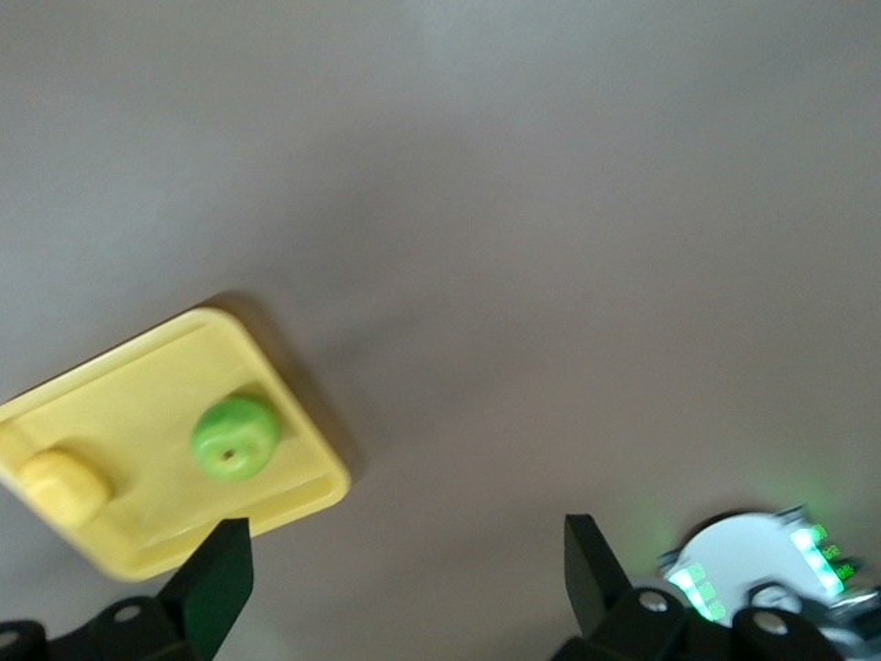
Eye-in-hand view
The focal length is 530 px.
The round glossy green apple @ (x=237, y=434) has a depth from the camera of 0.50 meters.
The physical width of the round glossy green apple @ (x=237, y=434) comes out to 0.08 meters.
